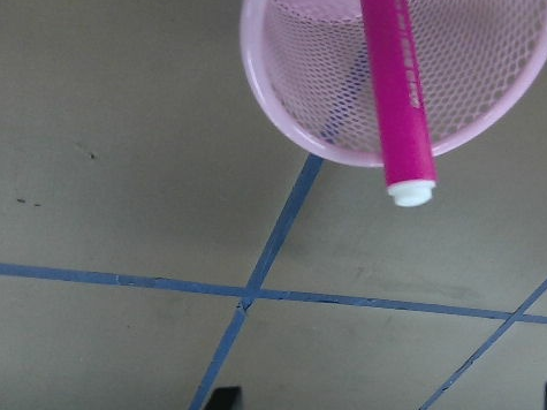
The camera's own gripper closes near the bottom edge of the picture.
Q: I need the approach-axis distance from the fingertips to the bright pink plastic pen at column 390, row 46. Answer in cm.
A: 0.7
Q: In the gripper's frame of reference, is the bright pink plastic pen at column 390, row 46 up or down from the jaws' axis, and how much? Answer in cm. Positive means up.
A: 10.4
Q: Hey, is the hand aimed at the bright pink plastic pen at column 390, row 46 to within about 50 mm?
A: No.
